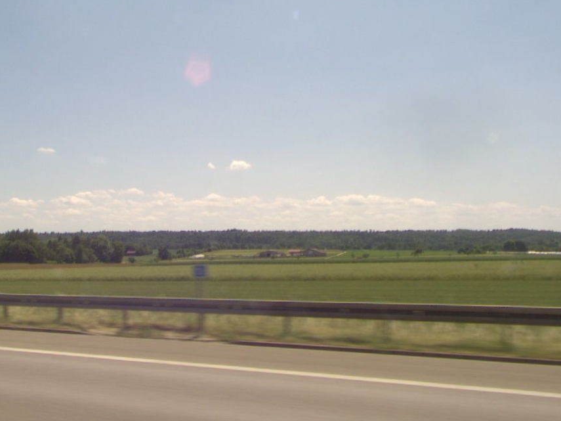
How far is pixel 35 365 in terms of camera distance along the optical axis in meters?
9.53

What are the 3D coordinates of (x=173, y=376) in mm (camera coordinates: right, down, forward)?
(-1508, 2250, 8926)

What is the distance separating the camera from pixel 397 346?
464 inches

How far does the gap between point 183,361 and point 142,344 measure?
8.46 ft

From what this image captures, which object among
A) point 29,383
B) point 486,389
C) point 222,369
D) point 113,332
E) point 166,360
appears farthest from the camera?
point 113,332

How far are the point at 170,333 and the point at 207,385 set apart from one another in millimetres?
6274

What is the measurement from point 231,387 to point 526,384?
3901 millimetres

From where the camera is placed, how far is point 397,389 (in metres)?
8.42

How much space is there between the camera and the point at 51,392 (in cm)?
751

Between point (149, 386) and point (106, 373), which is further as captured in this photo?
point (106, 373)

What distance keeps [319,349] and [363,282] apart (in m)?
50.6

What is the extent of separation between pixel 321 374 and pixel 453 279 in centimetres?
5851

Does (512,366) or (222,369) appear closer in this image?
(222,369)

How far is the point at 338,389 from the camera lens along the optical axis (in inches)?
328

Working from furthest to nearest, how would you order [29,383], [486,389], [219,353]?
[219,353], [486,389], [29,383]

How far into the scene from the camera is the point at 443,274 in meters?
66.7

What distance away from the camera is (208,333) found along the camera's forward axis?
13.8 meters

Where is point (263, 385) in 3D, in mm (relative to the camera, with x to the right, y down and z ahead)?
(-227, 2180, 8353)

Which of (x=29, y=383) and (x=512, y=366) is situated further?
(x=512, y=366)

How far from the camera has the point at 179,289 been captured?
2140 inches

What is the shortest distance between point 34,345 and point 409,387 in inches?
296

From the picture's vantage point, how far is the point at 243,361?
10.6 m

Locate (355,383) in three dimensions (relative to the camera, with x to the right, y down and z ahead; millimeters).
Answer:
(973, 2200, 8732)
